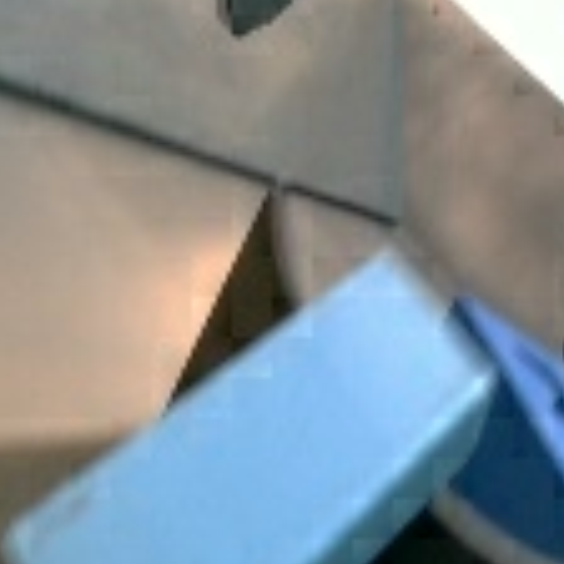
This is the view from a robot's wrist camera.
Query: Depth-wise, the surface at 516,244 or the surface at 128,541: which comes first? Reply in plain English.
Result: Comparing how far the surface at 516,244 and the surface at 128,541 are from the camera, the nearer is the surface at 128,541.
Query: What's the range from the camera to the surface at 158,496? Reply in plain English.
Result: From the lens, the surface at 158,496 is about 6.2in away.
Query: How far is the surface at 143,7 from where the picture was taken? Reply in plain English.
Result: From the viewpoint of this photo, the surface at 143,7 is 17.5in away.
